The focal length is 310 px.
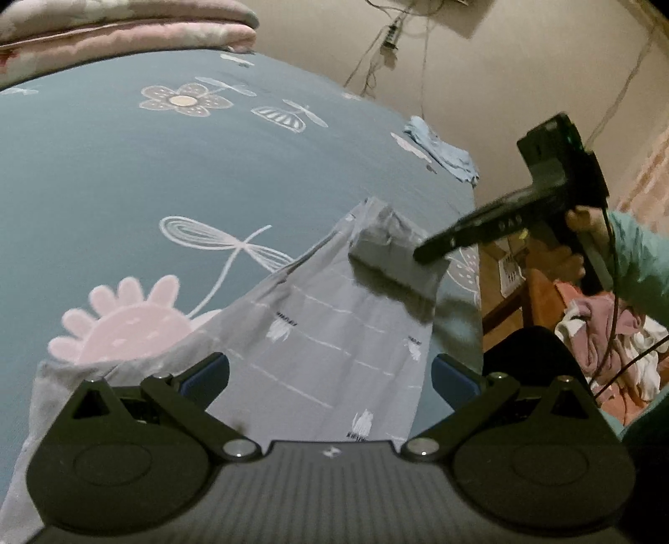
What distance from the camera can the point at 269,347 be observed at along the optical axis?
0.225 metres

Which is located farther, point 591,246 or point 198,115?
point 198,115

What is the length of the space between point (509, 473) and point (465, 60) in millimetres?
1728

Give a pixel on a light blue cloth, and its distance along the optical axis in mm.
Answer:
[443,151], 872 mm

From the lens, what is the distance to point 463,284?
1.377 ft

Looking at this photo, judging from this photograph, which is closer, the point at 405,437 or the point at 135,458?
the point at 135,458

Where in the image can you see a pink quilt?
(125, 25)

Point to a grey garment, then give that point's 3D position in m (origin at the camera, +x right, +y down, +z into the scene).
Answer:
(334,334), at (0.003, 0.044, 0.261)

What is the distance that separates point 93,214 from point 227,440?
0.890 feet

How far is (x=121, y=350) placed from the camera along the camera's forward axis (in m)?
0.171

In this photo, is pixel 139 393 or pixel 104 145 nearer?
pixel 139 393

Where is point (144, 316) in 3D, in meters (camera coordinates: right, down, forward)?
(-0.133, 0.024, 0.194)

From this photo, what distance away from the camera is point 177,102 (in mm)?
423

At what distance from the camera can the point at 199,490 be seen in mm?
44

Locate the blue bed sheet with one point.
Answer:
(125, 176)

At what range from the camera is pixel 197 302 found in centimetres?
22.2

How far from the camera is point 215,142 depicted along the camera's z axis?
38.2 cm

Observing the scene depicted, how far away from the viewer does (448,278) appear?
16.19 inches

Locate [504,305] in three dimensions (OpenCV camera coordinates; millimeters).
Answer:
(510, 66, 817)

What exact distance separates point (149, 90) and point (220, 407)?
559mm

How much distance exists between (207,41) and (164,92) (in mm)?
517
